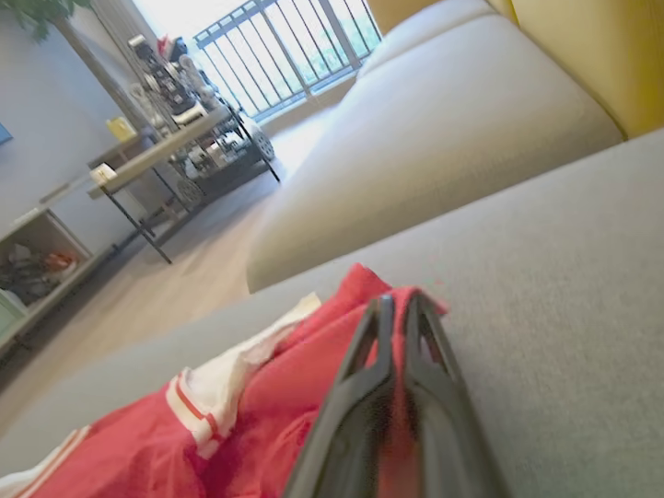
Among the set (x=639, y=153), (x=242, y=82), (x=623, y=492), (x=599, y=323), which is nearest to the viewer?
(x=623, y=492)

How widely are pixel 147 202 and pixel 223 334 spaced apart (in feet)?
8.088

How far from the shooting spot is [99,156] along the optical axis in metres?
2.850

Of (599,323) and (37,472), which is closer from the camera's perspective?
(599,323)

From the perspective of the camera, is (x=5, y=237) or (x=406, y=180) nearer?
(x=406, y=180)

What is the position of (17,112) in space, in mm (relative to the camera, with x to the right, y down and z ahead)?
(-1639, -719, 2553)

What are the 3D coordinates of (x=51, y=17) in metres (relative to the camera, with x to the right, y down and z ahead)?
(-1.627, -1.348, 2.776)

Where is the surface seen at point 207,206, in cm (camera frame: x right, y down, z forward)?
(-65.8, -23.1, 256.1)

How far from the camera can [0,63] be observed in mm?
2571

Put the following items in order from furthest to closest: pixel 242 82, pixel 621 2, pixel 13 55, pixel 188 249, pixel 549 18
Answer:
pixel 242 82, pixel 13 55, pixel 188 249, pixel 549 18, pixel 621 2

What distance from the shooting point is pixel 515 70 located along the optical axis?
0.652 meters

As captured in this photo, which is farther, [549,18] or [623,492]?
[549,18]

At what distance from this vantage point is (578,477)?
0.155 metres

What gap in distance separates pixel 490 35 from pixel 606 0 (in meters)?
0.596

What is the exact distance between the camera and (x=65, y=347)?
1.938m

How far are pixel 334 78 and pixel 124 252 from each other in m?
1.754

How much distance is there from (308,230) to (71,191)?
2.088m

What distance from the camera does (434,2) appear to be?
2083 mm

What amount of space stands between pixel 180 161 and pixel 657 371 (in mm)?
2726

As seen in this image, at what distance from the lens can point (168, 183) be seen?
8.390 feet

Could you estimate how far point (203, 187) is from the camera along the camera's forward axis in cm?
262.8

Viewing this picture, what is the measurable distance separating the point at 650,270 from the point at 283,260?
1.597 ft

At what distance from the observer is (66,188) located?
2319mm
